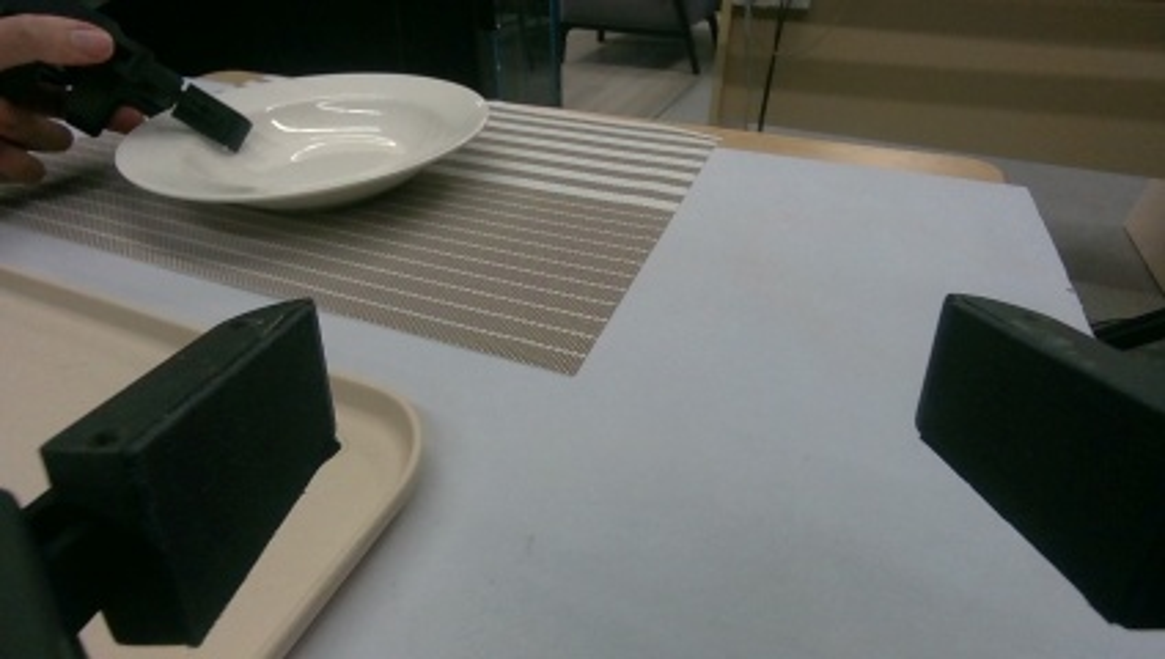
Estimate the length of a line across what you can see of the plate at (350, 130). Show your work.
Physical size ≈ 20.0 cm
Opposite edges: (125, 141), (465, 141)
Apparent size = 465 - 125 = 340 px
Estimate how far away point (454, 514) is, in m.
0.184
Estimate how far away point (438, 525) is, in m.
0.181
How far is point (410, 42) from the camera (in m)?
1.400
